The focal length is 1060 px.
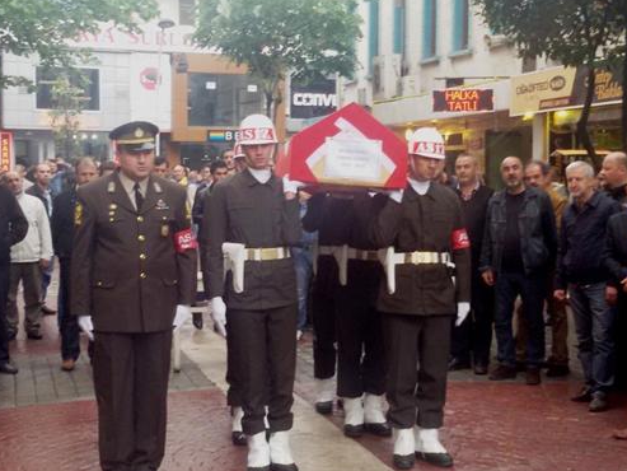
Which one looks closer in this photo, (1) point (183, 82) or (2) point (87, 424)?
(2) point (87, 424)

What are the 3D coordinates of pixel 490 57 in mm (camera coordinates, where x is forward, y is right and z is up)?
(23781, 3982, 3999)

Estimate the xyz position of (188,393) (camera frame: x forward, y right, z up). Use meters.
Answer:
(9.20, -1.07, -1.36)

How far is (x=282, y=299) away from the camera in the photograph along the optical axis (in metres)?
6.81

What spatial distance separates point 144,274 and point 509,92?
1623 centimetres

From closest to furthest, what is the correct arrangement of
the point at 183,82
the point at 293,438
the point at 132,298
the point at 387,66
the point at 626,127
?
1. the point at 132,298
2. the point at 293,438
3. the point at 626,127
4. the point at 387,66
5. the point at 183,82

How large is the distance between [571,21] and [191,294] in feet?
23.1

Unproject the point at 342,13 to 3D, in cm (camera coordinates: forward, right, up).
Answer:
(2528, 70, 529)

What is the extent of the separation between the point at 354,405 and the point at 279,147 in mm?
1957

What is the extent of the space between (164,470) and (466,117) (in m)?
19.3

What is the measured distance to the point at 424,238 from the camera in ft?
23.2

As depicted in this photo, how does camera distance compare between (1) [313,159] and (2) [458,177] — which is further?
(2) [458,177]

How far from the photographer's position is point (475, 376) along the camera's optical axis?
32.6 ft

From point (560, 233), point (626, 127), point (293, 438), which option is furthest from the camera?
point (626, 127)

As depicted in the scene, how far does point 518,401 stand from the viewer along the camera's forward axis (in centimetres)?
884

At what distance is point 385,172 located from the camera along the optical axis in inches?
269

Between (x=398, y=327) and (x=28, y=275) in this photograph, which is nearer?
(x=398, y=327)

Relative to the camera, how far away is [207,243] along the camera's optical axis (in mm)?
6769

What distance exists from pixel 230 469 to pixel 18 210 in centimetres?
447

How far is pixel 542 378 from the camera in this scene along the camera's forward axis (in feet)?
32.2

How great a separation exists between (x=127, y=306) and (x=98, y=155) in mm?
41730

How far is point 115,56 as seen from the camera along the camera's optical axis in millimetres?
46957

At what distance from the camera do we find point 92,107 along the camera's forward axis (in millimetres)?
46965
